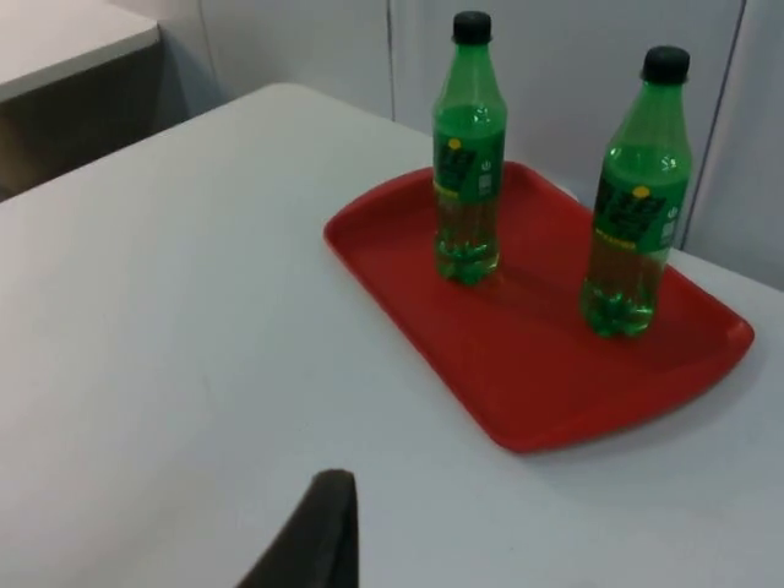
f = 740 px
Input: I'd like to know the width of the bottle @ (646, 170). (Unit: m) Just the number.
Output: 0.060
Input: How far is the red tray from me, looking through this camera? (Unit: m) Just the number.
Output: 0.605
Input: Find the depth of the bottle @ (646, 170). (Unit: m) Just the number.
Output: 0.538
